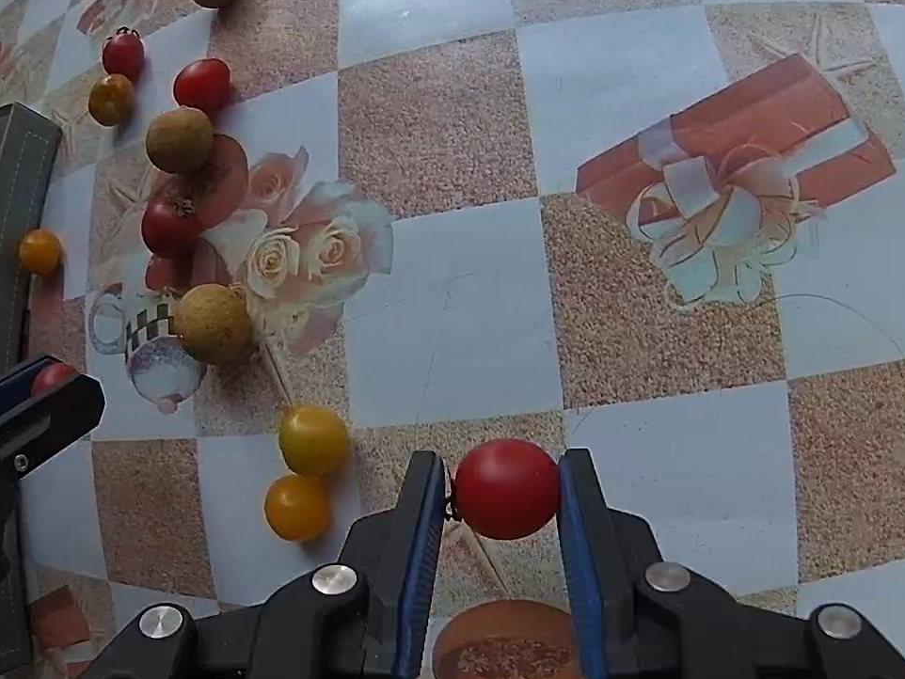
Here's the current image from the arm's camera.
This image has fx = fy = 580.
### open gripper how much for the red tomato @ 508,490?
Roughly 2.1 centimeters

### Nearer to camera: the yellow cherry tomato @ 299,512, or the red tomato @ 508,490?
The red tomato

